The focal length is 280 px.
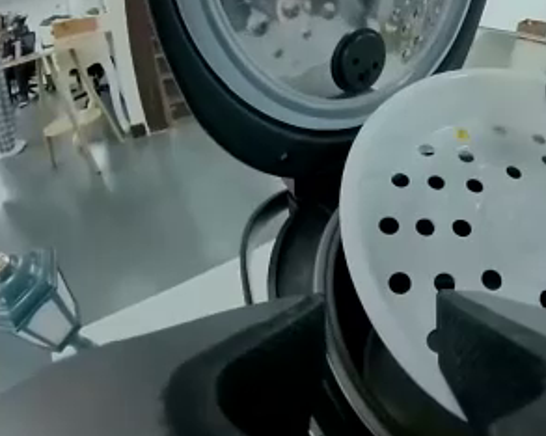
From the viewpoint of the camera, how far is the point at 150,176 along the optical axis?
1.65 metres

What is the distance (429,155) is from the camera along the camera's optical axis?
0.422 ft

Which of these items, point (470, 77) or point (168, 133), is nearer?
point (470, 77)

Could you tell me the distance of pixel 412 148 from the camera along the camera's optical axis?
5.08 inches

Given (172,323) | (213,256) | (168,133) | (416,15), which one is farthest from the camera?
(168,133)

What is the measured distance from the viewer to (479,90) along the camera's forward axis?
0.12 meters

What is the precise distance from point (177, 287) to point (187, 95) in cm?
32.6

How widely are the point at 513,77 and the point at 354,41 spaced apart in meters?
0.10

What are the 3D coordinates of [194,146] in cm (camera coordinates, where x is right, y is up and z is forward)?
(-51.5, 44.1, 184.4)

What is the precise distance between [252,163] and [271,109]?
0.03 m

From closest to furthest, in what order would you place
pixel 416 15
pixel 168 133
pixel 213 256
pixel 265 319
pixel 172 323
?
pixel 265 319 → pixel 416 15 → pixel 172 323 → pixel 213 256 → pixel 168 133

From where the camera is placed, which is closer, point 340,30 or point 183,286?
point 340,30

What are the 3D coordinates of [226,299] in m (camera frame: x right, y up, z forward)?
(-0.061, -0.102, 0.376)

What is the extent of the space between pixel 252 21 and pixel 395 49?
0.12 metres

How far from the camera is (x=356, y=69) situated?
6.44 inches

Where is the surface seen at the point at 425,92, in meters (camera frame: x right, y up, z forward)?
(0.078, 0.066, 0.122)

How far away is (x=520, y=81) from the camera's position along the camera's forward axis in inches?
4.17

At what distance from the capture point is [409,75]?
186 millimetres

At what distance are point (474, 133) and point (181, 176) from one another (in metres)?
1.63

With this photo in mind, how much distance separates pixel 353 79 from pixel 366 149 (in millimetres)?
76

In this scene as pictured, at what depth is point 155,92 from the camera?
1.91 m

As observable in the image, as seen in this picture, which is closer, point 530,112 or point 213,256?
point 530,112

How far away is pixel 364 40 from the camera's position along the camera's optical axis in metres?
0.15
